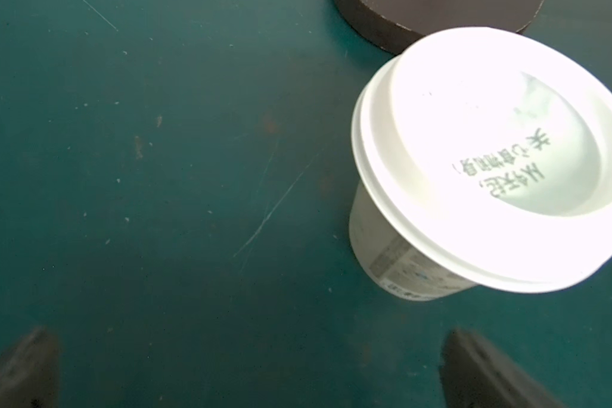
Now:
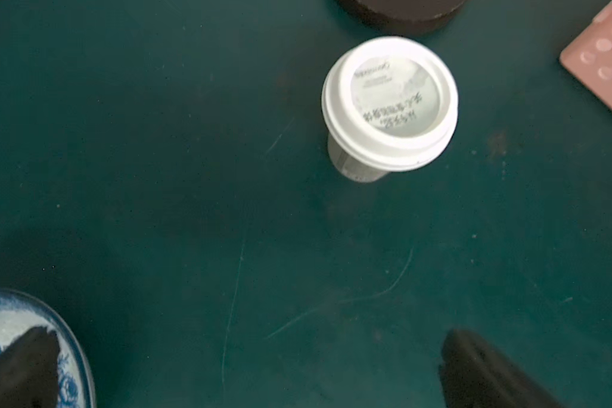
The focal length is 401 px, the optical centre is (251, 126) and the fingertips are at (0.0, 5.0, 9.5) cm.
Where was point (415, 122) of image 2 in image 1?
[545, 187]
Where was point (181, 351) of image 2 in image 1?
out of view
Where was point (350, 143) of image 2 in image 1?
[418, 223]
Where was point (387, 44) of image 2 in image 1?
[467, 34]
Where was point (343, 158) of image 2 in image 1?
[391, 255]
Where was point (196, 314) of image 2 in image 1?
out of view
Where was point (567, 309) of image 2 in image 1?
out of view
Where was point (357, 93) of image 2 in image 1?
[425, 124]
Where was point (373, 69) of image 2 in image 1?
[449, 75]
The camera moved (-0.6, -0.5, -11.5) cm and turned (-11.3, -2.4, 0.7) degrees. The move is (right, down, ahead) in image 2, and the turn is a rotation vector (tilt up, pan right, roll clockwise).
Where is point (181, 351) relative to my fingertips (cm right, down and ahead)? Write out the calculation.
Match in image 1: out of view, so can't triangulate
Depth by eye ≈ 23.5 cm
Right of the camera ≈ -4.1 cm
Down from the camera ≈ 12.4 cm
Offset = (right, down, depth) − fingertips = (-4.1, 12.4, 23.5) − (0.0, 5.0, 9.5) = (-4.1, 7.4, 14.0) cm
Between the fingers? no
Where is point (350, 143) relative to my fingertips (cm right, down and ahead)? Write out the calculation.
Match in image 1: (418, 223)
Lens distortion: small
With the camera's turn undone = (418, 223) rotated by (11.3, 2.4, -0.7) degrees = (434, 141)
Parallax in x = 434 − 350 = 84 px
Pixels from centre = 434 − 251 = 183 px
Depth = (focal length × move right − pixels from centre × move ahead) ÷ parallax = (401 × (-0.6) − 183 × (-11.5)) ÷ 84 = (-240.6 − (-2104.5)) ÷ 84 = 1863.9 ÷ 84 = 22.2 cm
Right of the camera = (x − centre x) × depth ÷ focal length = (350 − 251) × 22.2 ÷ 401 = 5.5 cm
Down from the camera = (y − centre y) × depth ÷ focal length = (143 − 126) × 22.2 ÷ 401 = 0.9 cm
Offset = (right, down, depth) − fingertips = (5.5, 0.9, 22.2) − (0.0, 5.0, 9.5) = (5.5, -4.1, 12.7) cm
Between the fingers? no
